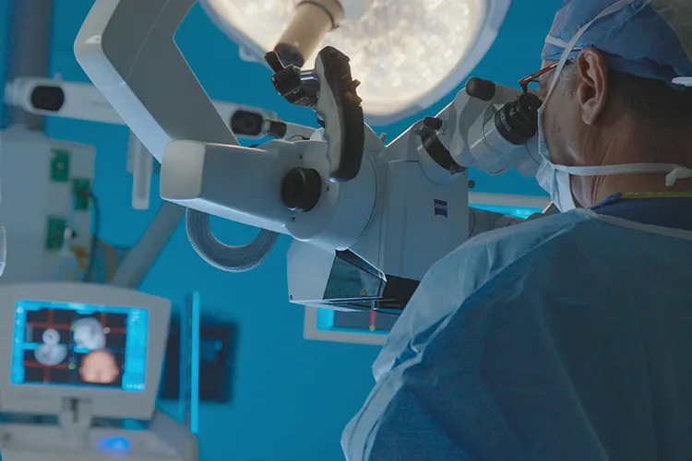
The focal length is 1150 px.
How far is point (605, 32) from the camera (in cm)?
116.6
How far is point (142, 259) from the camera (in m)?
2.121
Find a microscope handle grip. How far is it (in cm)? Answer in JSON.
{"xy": [340, 114], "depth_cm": 118.6}
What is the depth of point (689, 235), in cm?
108.0
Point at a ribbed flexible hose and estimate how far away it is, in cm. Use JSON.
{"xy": [223, 250], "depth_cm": 153.4}
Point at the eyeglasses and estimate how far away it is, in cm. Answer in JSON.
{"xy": [536, 76], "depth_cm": 127.8}
